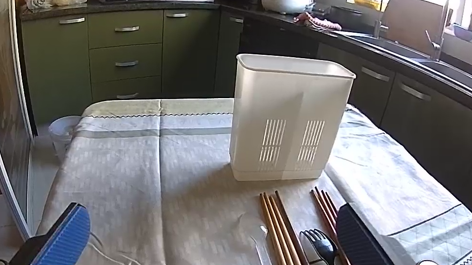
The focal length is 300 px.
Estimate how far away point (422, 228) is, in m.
0.31
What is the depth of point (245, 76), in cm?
32.2
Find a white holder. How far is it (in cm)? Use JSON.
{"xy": [289, 117], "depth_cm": 34.7}
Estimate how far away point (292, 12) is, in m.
1.62
